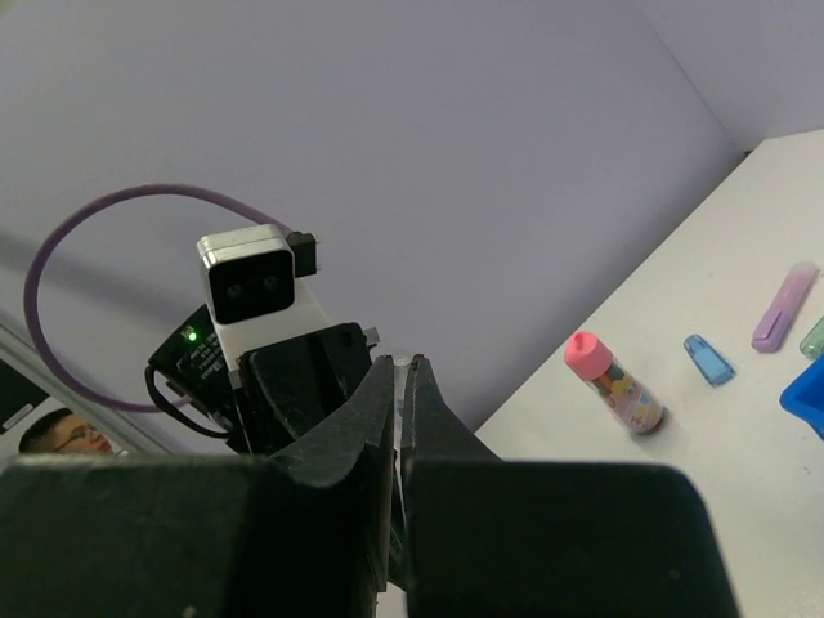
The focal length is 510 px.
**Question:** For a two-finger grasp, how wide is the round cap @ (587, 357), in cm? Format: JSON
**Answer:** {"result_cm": 4.5}

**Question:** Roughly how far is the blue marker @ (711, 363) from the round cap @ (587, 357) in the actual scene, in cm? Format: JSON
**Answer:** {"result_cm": 13.7}

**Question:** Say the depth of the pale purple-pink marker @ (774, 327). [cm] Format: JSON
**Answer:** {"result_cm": 49.3}

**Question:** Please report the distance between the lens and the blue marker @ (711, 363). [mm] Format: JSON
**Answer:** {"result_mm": 519}

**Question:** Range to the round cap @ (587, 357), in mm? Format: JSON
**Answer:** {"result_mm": 499}

